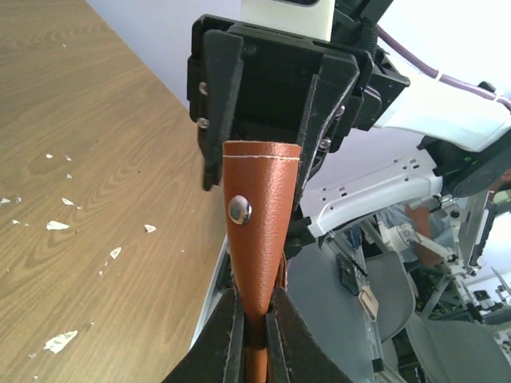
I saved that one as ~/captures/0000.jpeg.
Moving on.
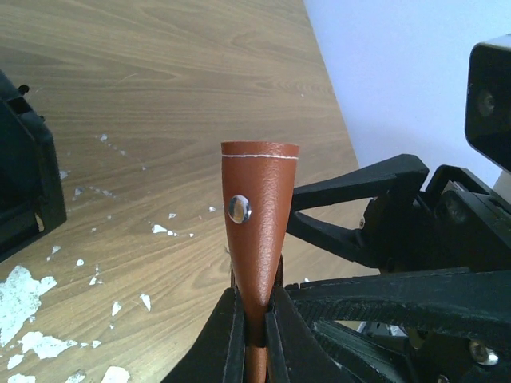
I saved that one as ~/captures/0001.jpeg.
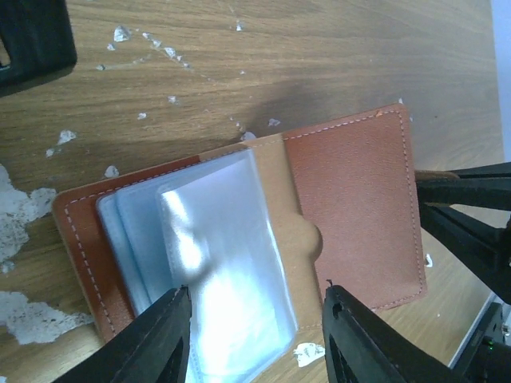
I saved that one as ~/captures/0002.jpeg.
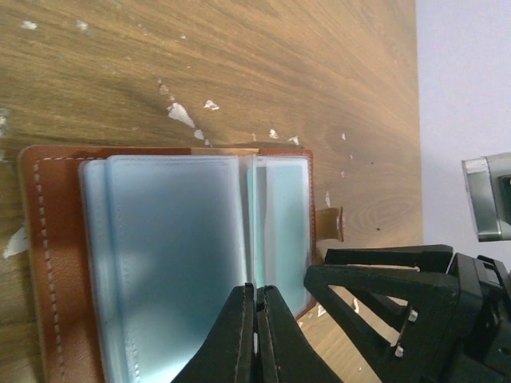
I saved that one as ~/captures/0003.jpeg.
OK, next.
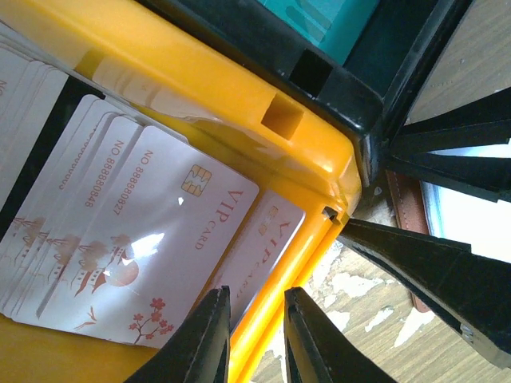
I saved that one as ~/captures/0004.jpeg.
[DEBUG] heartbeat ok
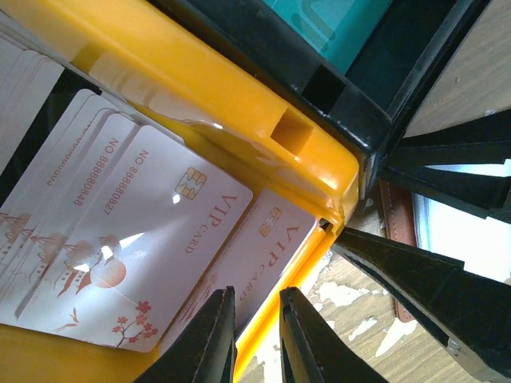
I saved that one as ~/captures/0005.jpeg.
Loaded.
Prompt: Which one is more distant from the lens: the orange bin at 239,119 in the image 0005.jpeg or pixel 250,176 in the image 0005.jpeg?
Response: Pixel 250,176 in the image 0005.jpeg, by depth.

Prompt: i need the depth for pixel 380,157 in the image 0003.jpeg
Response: I'd say 345 mm.

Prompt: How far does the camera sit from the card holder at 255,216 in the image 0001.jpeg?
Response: Maybe 73 mm.

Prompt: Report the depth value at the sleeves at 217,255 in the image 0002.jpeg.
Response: Looks like 114 mm.

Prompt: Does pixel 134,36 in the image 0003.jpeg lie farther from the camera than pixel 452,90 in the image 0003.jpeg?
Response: No.

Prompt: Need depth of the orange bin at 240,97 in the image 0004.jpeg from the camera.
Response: 61 mm, roughly.

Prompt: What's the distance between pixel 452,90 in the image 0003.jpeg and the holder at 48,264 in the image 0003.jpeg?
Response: Just about 641 mm.

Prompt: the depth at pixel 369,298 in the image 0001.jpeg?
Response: About 95 mm from the camera.

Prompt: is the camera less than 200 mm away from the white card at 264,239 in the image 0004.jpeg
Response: Yes.

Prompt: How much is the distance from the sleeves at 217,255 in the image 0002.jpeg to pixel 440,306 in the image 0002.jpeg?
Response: Just about 291 mm.

